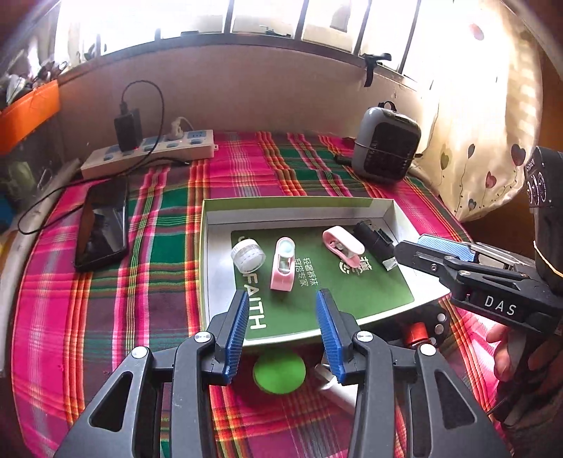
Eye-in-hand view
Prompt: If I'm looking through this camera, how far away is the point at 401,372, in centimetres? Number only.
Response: 6.1

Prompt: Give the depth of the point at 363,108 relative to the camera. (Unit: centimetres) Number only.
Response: 43.0

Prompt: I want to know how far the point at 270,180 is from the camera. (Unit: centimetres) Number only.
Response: 30.7

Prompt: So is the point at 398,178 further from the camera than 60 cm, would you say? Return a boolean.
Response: false

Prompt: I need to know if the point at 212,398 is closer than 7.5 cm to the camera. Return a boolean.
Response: false

